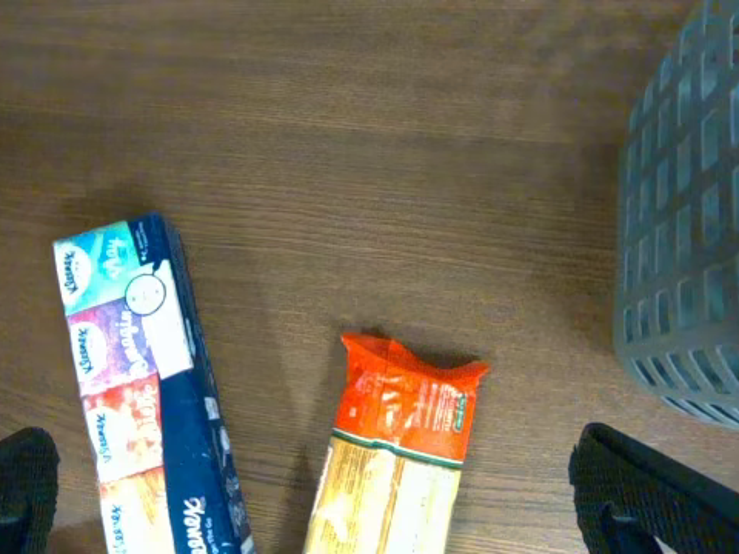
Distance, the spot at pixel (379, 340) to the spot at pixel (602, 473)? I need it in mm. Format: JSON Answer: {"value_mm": 267}
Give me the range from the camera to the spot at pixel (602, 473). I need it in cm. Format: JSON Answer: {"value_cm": 7.6}
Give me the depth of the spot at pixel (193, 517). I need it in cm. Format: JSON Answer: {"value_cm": 27.7}
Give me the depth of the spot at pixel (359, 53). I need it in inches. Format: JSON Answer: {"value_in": 16.3}
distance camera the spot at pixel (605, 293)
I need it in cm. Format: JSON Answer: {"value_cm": 36.1}
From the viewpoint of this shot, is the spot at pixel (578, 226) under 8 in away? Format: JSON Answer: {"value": false}
